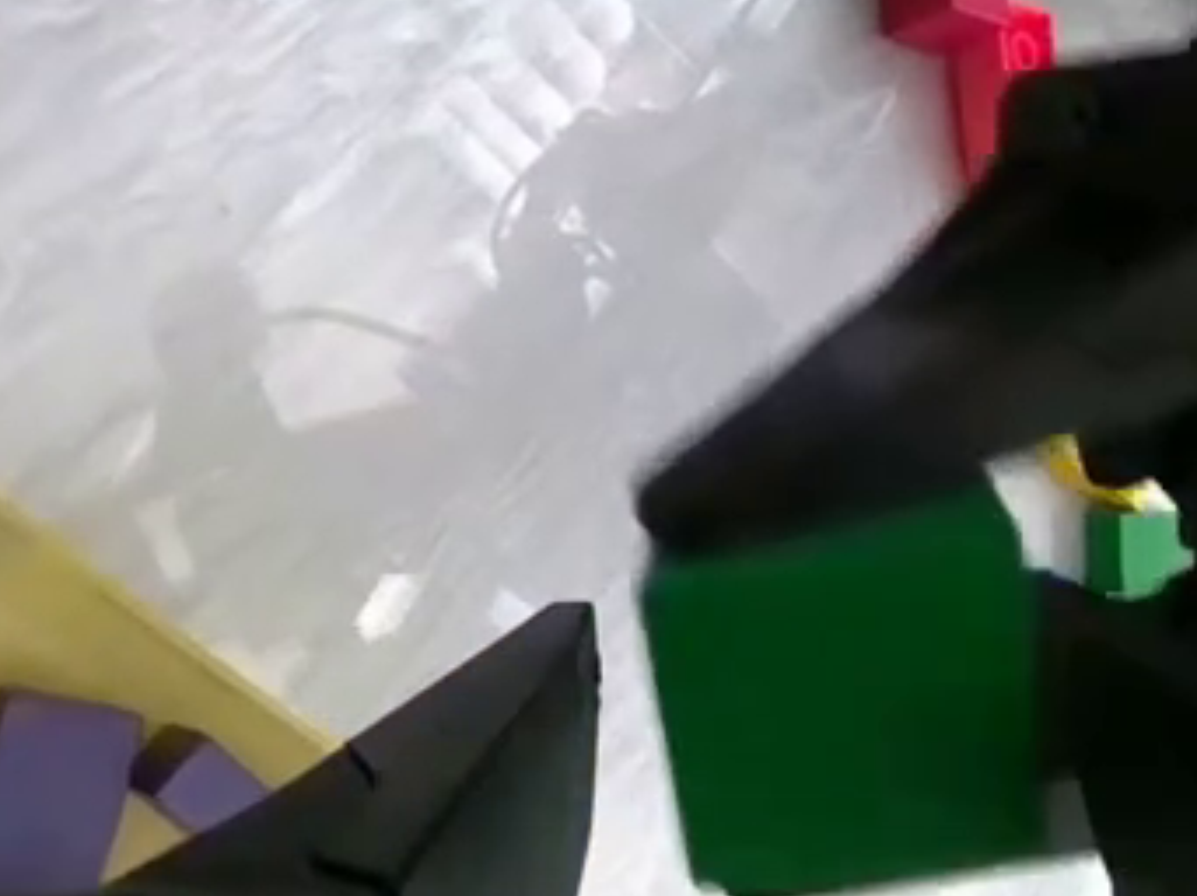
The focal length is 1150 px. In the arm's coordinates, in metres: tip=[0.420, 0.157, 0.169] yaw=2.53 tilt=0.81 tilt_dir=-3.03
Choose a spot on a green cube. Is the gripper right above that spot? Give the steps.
Green cube: at (841, 638)
Where the gripper would land: (829, 676)
Gap right in the picture ≈ -0.006 m
Gap up in the picture ≈ 0.003 m
Picture right, in the arm's axes = (cos(yaw), sin(yaw)) = (cos(2.53), sin(2.53)) = (-0.819, 0.574)
Picture up, in the arm's axes = (-sin(yaw), cos(yaw)) = (-0.574, -0.819)
Move = gap right · picture right + gap up · picture up = -0.006 · (-0.819, 0.574) + 0.003 · (-0.574, -0.819) = (0.003, -0.006) m
Target = tip + move = (0.420, 0.157) + (0.003, -0.006) = (0.423, 0.151) m
Distance to move = √(0.003² + (-0.006)²) = 0.007 m
Lined up (within 0.02 m)? 0.007 < 0.02, so yes
